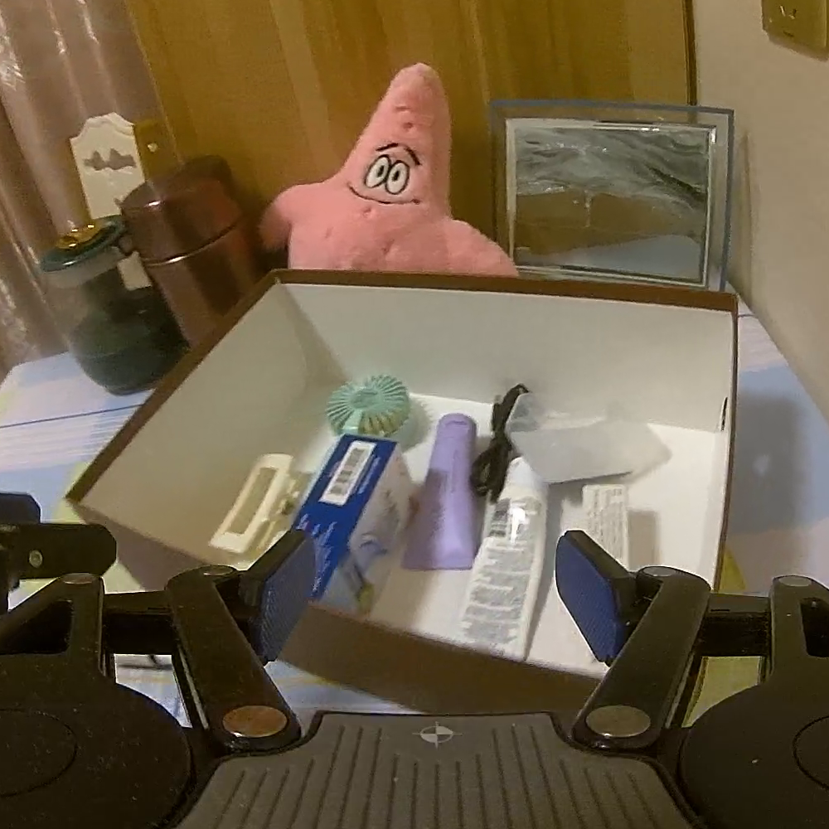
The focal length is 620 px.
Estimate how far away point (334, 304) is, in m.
0.47
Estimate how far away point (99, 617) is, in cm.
7.4
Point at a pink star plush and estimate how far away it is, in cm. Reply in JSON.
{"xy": [384, 211], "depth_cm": 47.7}
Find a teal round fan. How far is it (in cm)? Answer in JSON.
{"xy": [375, 406], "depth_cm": 44.7}
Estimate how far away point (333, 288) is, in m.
0.46
